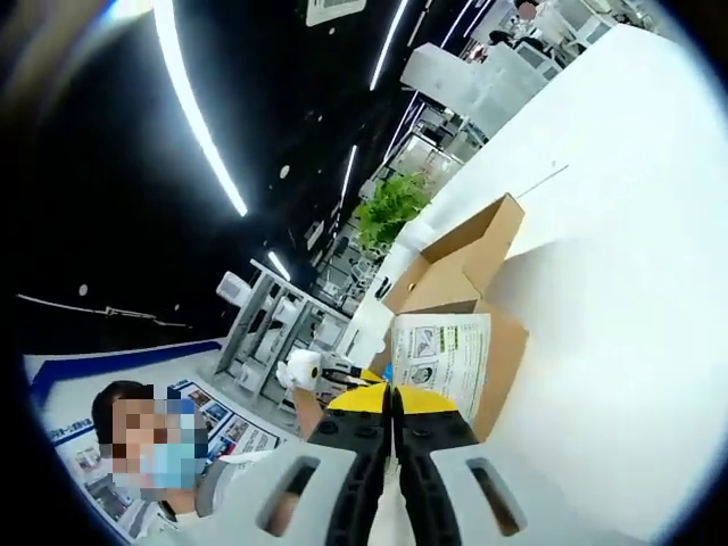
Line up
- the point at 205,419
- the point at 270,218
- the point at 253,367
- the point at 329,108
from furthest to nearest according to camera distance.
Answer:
the point at 270,218
the point at 329,108
the point at 253,367
the point at 205,419

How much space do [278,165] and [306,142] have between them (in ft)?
2.038

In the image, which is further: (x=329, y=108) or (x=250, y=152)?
(x=329, y=108)

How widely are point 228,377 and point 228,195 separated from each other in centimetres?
205.4

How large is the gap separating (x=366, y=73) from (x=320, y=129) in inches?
52.18

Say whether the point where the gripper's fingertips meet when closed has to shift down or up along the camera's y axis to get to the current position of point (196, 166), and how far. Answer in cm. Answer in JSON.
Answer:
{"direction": "up", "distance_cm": 108.2}

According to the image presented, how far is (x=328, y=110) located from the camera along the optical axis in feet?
9.559

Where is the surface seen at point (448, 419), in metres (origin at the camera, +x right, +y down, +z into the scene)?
(0.024, 0.054, 0.077)

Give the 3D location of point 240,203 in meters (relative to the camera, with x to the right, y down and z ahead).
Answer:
(-1.679, -0.868, 2.342)

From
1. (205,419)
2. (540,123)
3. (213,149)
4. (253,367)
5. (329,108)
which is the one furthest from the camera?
(329,108)

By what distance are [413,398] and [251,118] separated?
2.755 m

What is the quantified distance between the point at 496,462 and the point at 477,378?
3.80 inches

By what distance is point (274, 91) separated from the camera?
5.763 feet

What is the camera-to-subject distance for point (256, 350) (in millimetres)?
3340

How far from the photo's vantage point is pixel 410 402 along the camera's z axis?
0.297 ft

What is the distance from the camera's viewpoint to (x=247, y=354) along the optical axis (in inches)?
120.00

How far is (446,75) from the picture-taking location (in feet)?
12.429

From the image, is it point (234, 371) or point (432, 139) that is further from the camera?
point (432, 139)

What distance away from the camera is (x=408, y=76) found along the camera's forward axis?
4.146 meters

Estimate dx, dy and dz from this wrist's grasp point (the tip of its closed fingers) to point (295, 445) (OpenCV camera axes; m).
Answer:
(-0.039, -0.003, -0.071)

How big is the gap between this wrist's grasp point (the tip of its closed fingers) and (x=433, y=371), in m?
0.018

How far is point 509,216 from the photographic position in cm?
31.2

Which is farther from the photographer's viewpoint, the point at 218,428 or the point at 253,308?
the point at 253,308

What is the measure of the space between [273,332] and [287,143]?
2996 mm

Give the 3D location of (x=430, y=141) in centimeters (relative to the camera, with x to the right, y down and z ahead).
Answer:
(120.0, -349.5, 538.6)

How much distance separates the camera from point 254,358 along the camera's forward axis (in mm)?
3255

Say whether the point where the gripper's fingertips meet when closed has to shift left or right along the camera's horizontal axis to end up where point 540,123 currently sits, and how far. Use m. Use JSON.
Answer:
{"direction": "right", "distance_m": 0.528}
